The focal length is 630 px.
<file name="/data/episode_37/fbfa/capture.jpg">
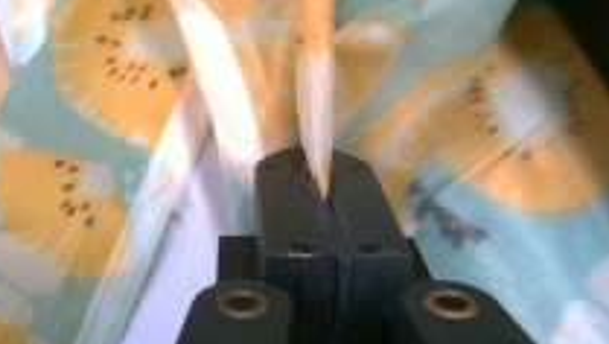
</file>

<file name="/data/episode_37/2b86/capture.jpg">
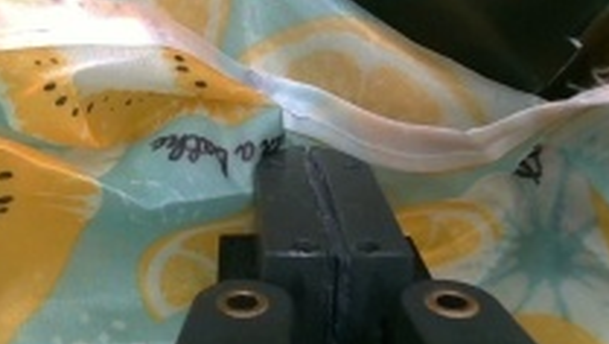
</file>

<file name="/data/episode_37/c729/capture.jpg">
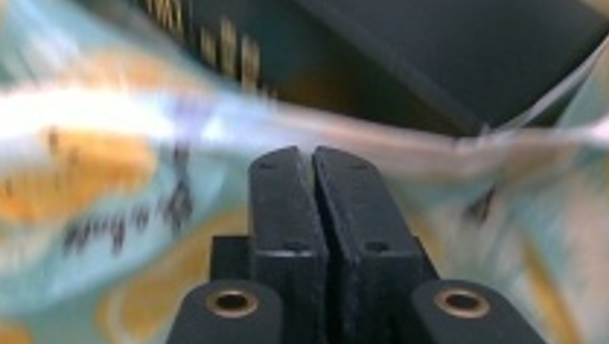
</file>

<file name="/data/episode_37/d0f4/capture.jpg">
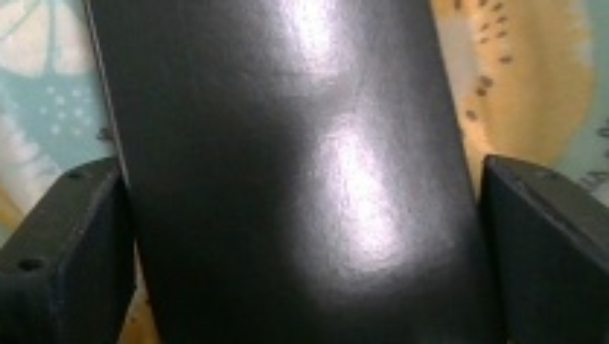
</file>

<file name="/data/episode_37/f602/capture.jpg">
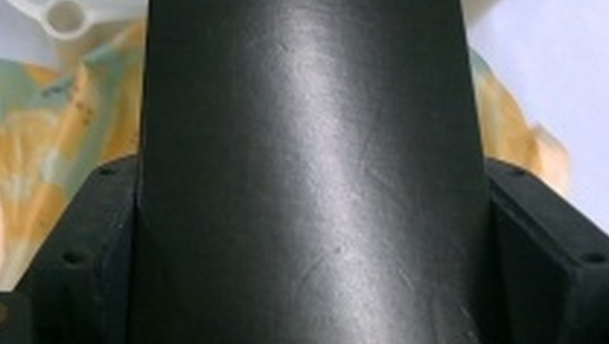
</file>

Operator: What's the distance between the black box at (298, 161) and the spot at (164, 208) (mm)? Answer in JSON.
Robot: {"result_mm": 19}
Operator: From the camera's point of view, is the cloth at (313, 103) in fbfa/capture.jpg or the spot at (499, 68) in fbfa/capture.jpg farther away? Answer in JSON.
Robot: {"result": "spot at (499, 68) in fbfa/capture.jpg"}
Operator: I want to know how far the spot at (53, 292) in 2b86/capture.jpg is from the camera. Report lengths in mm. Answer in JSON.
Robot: {"result_mm": 92}
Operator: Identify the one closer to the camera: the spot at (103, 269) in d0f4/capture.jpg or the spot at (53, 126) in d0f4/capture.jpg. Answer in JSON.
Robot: {"result": "spot at (103, 269) in d0f4/capture.jpg"}
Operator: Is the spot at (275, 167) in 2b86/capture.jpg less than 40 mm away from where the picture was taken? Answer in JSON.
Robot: {"result": false}
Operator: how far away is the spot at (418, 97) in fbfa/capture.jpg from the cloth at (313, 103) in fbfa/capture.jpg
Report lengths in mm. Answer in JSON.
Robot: {"result_mm": 18}
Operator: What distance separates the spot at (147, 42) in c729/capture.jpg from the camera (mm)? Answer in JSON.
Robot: {"result_mm": 183}
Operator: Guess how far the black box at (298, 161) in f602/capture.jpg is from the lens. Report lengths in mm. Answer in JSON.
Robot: {"result_mm": 88}
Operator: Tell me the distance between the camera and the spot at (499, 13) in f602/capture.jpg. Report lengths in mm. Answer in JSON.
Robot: {"result_mm": 287}
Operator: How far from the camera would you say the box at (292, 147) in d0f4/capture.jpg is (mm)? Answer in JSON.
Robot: {"result_mm": 89}
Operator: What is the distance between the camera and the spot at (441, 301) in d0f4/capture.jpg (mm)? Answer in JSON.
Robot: {"result_mm": 89}
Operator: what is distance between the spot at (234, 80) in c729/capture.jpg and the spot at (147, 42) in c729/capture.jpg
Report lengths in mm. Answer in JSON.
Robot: {"result_mm": 35}
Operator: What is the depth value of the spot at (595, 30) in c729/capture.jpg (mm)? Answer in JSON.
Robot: {"result_mm": 130}
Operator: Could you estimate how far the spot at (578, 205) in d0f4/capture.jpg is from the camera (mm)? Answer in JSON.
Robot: {"result_mm": 81}
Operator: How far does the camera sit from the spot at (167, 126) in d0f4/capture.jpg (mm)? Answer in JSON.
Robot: {"result_mm": 89}
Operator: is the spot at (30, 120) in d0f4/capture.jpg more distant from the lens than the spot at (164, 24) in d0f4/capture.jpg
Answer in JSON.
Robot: {"result": true}
